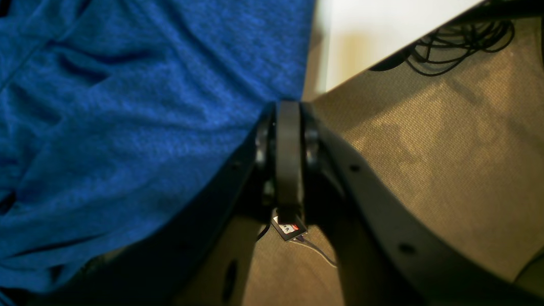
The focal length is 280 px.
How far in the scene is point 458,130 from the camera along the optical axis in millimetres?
858

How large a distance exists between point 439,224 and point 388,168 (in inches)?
11.69

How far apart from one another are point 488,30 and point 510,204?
1.962ft

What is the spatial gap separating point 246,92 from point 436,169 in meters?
0.964

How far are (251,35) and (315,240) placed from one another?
3.391 ft

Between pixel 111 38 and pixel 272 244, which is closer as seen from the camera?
pixel 111 38

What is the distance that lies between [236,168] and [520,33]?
1.065m

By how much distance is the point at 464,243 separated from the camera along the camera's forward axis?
984mm

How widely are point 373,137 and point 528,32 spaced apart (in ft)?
1.770

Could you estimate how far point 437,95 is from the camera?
83.3 centimetres

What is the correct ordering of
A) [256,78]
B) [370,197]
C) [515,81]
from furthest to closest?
[515,81], [256,78], [370,197]

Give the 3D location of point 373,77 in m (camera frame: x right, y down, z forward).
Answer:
(0.315, -0.235, 0.840)

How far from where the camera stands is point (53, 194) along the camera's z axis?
16.1 cm

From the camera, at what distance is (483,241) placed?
3.201 ft

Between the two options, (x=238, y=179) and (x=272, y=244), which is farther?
(x=272, y=244)

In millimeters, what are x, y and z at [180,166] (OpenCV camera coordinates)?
(-46, 7, 147)

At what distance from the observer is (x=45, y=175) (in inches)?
6.20

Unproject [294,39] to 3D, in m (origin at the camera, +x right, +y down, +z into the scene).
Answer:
(0.010, -0.050, 0.124)

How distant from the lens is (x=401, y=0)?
0.420ft

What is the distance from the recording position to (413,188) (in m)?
0.937

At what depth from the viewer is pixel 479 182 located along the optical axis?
0.904 meters

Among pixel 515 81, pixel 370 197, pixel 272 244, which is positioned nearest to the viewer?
pixel 370 197

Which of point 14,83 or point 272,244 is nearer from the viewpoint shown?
point 14,83
